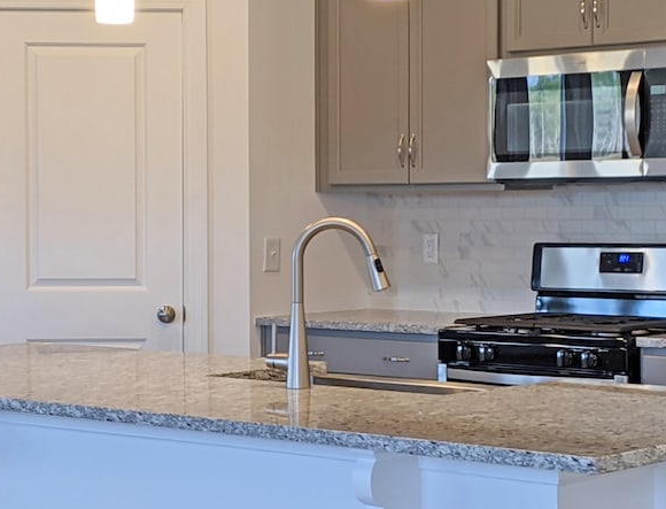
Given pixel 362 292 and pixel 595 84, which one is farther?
pixel 362 292

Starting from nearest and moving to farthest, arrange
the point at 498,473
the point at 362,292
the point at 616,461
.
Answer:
the point at 616,461 < the point at 498,473 < the point at 362,292

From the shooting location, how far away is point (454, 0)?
525cm

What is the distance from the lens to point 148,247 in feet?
17.4

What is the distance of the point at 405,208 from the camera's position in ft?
19.1

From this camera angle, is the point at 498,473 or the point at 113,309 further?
the point at 113,309

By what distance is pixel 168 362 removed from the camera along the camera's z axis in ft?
12.2

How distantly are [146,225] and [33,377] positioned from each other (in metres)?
1.98

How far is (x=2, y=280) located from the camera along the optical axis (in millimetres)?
5295

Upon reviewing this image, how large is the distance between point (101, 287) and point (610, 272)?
1796mm

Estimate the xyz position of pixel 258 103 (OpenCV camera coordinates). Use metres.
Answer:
(-0.27, -0.54, 5.35)

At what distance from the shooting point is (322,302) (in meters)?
5.62

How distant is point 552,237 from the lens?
17.8ft

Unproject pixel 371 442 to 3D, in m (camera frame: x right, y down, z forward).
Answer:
(0.06, 0.31, 2.48)

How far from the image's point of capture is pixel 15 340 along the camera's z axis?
17.4ft

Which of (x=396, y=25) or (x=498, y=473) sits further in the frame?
(x=396, y=25)

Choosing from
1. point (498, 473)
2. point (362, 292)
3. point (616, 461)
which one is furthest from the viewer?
point (362, 292)

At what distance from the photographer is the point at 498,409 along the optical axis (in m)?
2.79

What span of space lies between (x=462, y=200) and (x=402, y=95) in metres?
0.51

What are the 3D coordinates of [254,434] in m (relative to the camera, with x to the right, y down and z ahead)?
(-0.14, 0.32, 2.65)

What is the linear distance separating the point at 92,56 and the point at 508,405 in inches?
114

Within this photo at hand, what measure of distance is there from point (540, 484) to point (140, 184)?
2980 millimetres

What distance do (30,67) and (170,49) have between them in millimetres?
504
